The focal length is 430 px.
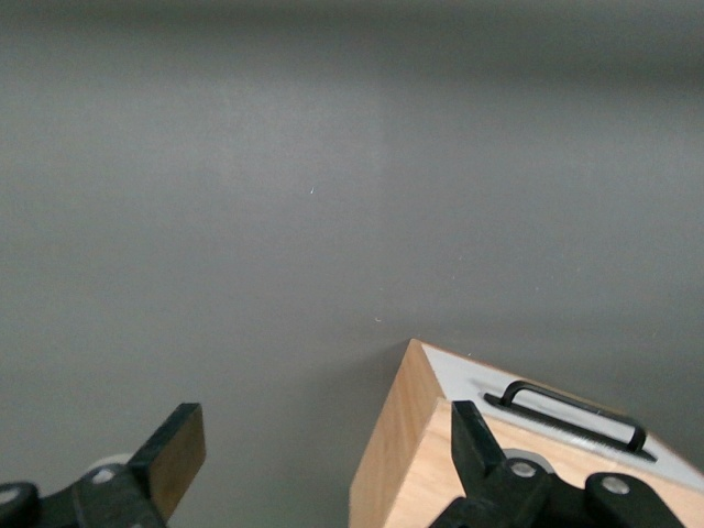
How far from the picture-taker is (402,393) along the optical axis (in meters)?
0.556

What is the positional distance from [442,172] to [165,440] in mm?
527

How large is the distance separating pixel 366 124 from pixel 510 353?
0.386 metres

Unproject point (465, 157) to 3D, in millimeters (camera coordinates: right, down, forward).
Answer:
(151, -152, 584)

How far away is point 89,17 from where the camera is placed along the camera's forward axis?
560 mm

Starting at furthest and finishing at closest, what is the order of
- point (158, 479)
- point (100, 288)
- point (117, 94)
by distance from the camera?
point (100, 288)
point (117, 94)
point (158, 479)

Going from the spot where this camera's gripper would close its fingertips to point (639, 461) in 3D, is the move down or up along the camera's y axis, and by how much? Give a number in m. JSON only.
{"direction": "down", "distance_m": 0.140}

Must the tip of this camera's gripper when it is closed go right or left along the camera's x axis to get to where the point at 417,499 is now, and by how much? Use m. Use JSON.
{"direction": "right", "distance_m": 0.072}

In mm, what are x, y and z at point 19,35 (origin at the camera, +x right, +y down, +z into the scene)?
(-446, -309, 563)

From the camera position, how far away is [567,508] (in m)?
0.099

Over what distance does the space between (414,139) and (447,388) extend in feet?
1.086

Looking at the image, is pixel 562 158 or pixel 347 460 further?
pixel 347 460

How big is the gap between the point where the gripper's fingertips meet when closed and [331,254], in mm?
447

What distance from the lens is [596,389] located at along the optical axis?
24.75 inches

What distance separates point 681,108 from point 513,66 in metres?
0.237

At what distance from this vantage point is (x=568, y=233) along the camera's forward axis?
1.961 ft

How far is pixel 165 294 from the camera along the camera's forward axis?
611 millimetres

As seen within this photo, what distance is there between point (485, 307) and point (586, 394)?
206 mm

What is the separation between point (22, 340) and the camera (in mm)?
621

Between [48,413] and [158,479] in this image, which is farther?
[48,413]

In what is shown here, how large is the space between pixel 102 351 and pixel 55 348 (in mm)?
70

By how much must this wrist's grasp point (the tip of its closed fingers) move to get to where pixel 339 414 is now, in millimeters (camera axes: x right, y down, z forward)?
(-14, 155, 471)

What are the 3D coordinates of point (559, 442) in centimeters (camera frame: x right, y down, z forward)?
(20.1, 17.1, 41.7)

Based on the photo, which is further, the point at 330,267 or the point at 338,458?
the point at 338,458

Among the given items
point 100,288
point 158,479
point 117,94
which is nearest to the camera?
point 158,479

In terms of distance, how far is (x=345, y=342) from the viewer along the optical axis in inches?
24.43

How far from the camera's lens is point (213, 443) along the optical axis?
64.3 cm
